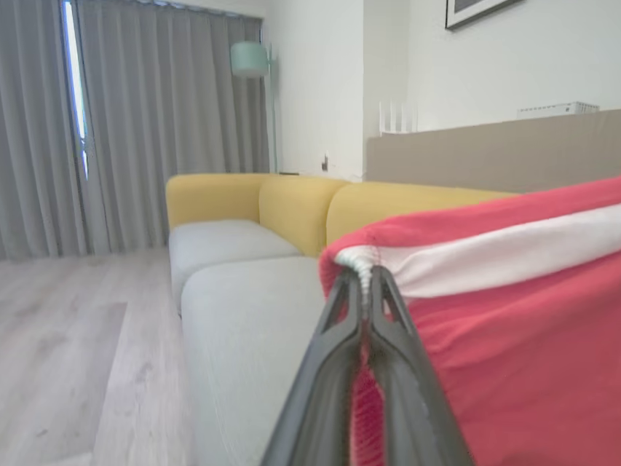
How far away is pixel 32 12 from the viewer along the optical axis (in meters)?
2.887

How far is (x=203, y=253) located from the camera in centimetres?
168.7

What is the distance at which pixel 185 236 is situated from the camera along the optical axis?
2.118 meters

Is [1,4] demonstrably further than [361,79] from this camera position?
Yes

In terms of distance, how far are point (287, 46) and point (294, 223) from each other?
1.662m

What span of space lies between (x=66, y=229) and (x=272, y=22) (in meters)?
2.445

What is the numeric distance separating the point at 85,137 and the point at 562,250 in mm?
3633

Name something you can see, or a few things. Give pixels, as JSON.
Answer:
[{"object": "white band", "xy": [537, 250]}]

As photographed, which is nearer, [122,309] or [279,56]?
[122,309]

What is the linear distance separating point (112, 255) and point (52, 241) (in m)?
0.477

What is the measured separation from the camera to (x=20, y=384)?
132.9 cm

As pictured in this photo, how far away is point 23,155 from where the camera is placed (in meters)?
3.012

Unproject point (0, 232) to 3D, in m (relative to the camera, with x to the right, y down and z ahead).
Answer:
(-2.397, 0.001, 3.029)

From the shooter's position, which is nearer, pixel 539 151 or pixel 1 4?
pixel 539 151

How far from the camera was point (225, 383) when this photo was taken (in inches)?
27.44

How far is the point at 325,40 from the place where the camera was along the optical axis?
7.271 feet

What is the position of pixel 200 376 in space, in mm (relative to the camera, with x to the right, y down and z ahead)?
(-235, 310, 790)

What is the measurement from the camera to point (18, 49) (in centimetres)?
288.4
